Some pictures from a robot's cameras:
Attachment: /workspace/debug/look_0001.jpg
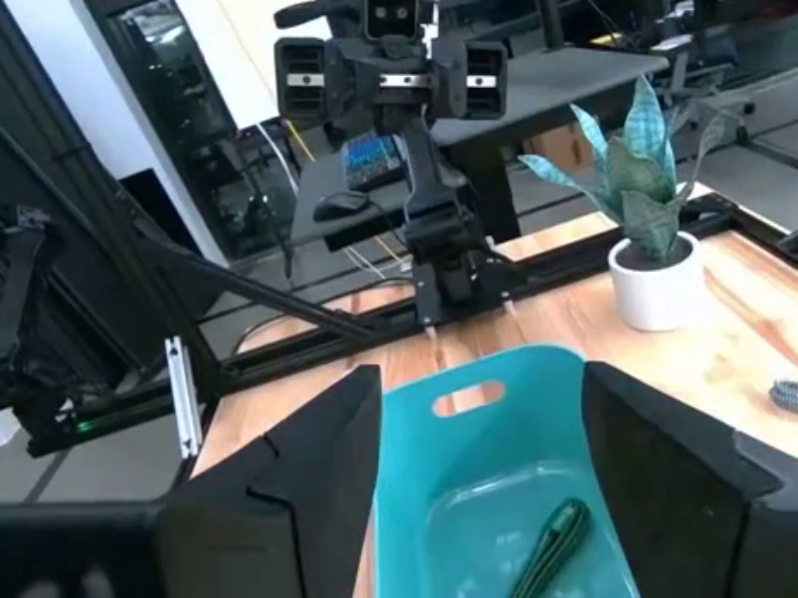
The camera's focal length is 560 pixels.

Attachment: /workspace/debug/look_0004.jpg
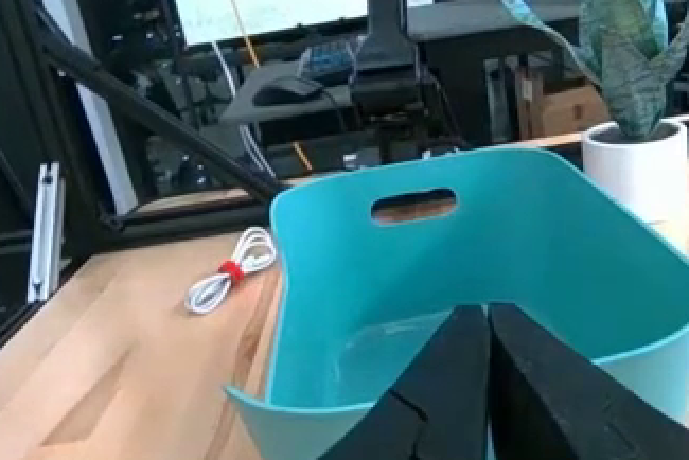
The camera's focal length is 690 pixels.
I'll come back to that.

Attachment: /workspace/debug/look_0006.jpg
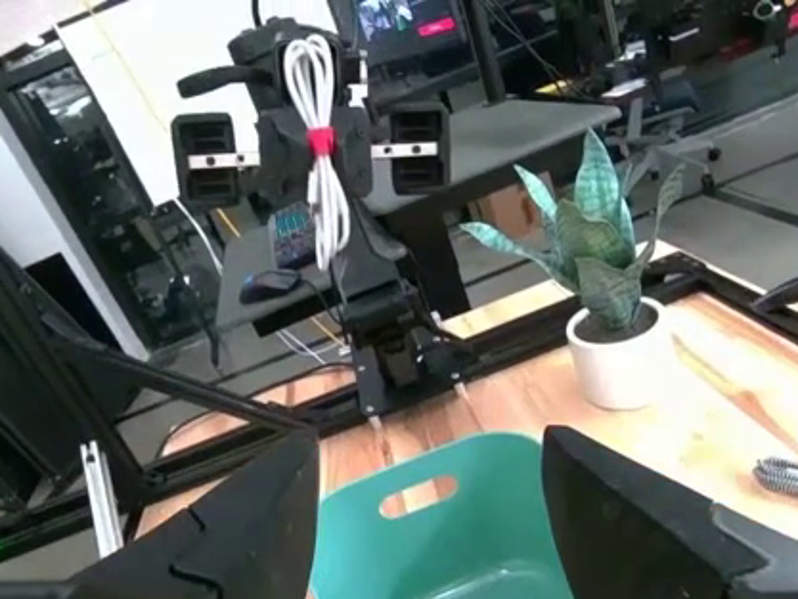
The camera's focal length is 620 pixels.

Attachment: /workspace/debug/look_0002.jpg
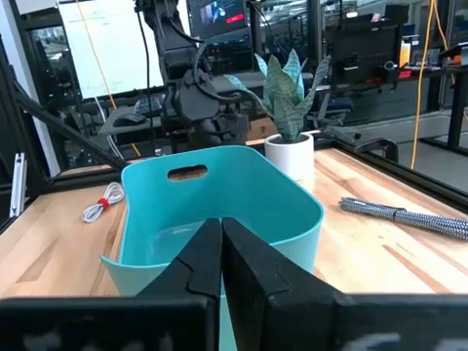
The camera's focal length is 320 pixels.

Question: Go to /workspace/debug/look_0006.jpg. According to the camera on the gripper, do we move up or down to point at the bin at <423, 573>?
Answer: down

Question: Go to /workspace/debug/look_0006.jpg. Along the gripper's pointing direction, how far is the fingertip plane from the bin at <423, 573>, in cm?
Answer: roughly 28.9 cm

